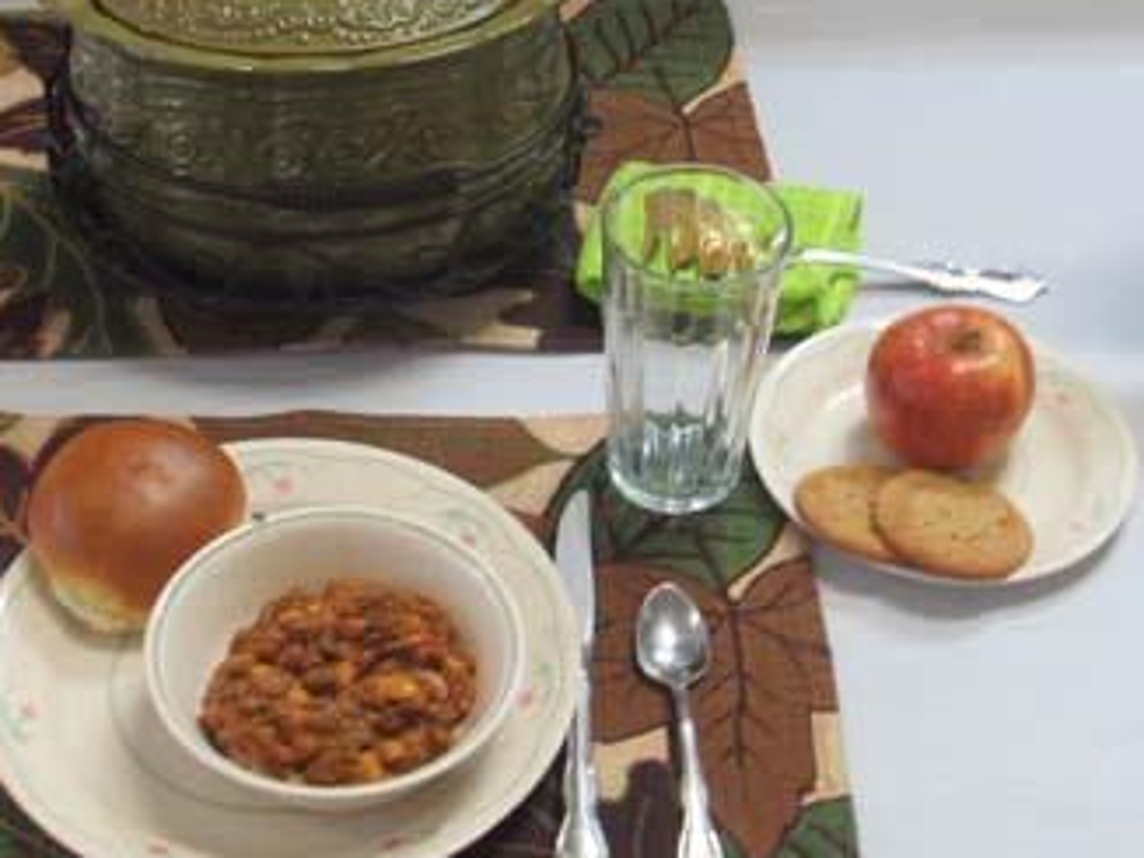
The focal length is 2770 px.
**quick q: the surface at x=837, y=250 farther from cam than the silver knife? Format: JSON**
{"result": true}

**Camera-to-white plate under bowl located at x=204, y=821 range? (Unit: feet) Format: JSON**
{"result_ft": 4}

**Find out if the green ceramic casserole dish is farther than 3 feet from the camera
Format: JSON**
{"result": true}

